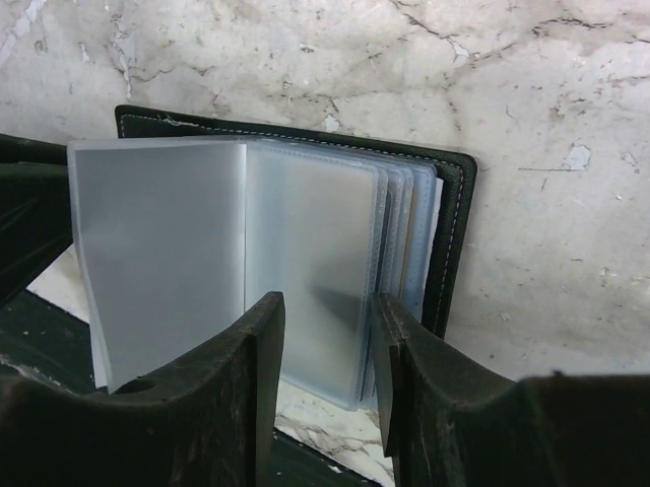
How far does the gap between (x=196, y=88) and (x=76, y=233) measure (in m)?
0.077

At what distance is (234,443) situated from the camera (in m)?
0.082

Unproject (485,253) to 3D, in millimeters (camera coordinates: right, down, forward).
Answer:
(56, 3, 150)

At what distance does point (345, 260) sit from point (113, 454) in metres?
0.109

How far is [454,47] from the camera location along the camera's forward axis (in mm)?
135

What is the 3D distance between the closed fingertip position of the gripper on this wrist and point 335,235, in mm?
22

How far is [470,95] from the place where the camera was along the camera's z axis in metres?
0.137

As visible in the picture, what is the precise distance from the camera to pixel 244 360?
9.2cm

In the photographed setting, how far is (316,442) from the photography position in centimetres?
21.2

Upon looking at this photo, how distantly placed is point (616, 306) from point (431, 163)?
76 mm

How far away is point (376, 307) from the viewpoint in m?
0.135

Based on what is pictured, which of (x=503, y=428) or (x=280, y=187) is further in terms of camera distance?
(x=280, y=187)

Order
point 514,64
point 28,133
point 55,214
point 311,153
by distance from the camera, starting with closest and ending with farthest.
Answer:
1. point 514,64
2. point 311,153
3. point 55,214
4. point 28,133

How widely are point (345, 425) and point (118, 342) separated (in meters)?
0.104

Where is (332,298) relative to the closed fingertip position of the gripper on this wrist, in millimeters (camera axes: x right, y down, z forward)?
(2, 0, 9)

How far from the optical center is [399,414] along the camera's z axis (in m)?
0.089

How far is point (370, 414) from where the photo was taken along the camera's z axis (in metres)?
0.192

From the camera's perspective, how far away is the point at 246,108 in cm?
17.5

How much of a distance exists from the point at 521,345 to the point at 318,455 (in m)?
0.117

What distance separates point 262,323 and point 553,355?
0.342ft

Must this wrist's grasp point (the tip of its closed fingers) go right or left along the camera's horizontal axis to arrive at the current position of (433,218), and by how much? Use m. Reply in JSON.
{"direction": "right", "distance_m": 0.035}

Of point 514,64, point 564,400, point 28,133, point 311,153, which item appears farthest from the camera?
point 28,133

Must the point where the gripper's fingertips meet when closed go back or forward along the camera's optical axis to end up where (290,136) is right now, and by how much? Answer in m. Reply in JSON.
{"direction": "forward", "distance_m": 0.020}

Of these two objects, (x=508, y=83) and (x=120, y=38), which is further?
(x=120, y=38)

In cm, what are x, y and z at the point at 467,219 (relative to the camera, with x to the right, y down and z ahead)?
(4.9, -0.8, 14.8)

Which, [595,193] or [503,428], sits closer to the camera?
[503,428]

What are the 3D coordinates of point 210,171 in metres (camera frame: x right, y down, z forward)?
(-0.040, -0.025, 0.159)
